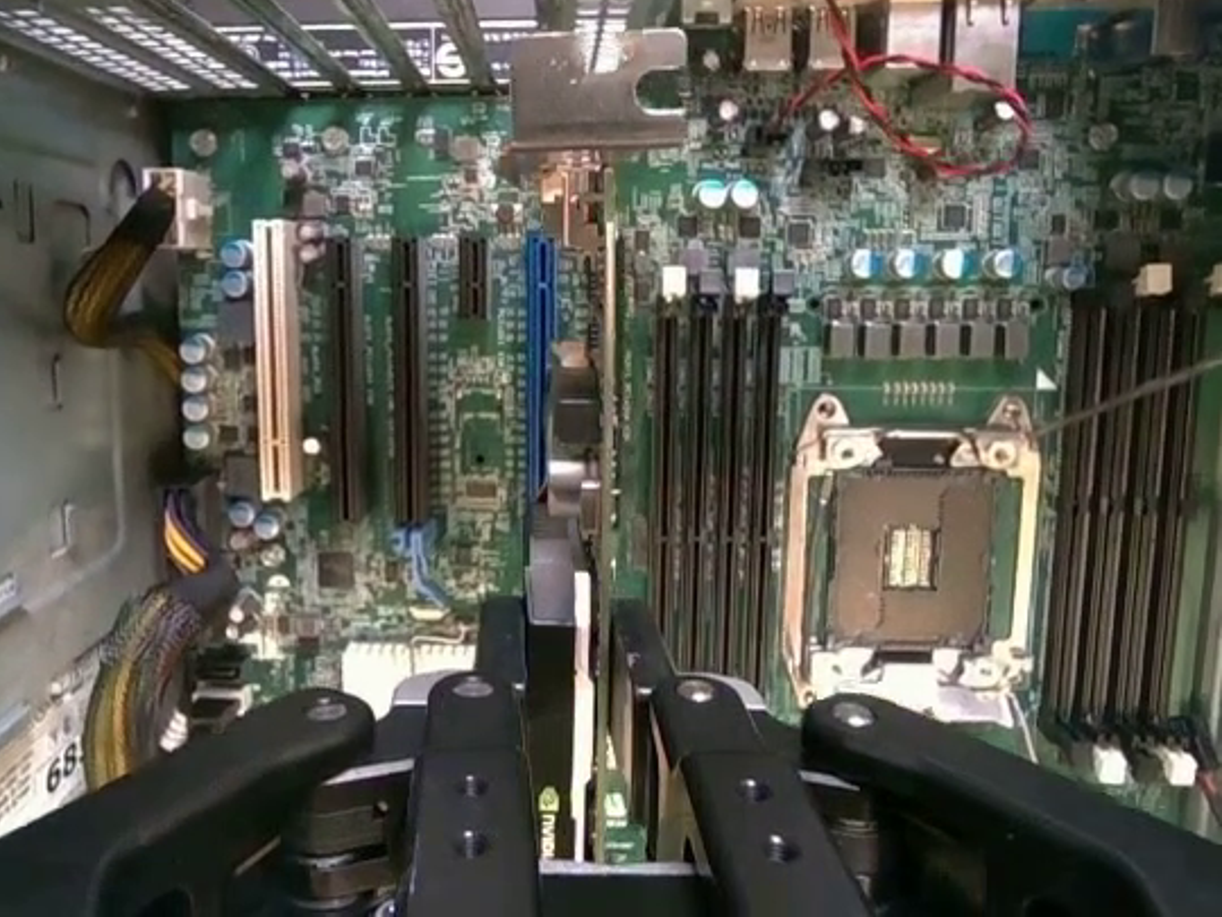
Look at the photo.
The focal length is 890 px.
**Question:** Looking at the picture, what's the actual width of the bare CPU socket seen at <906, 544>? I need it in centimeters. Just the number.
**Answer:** 4.9

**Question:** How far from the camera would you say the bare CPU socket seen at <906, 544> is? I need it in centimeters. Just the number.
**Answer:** 27.5

